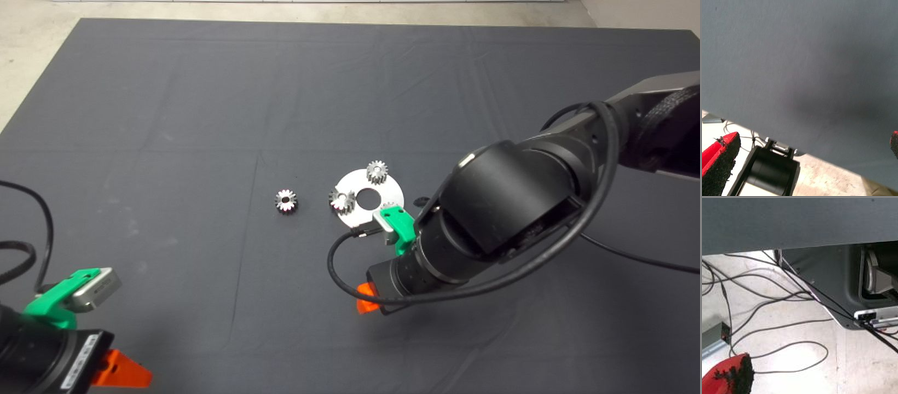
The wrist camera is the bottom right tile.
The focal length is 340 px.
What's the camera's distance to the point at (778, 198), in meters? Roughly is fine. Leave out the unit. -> 0.20
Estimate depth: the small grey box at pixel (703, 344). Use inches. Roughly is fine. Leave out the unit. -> 55
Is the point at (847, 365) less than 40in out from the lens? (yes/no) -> No.
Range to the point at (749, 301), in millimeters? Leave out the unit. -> 1373
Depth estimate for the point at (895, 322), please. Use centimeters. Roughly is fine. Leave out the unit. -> 107
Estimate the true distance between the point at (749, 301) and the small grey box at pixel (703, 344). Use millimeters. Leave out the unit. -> 254
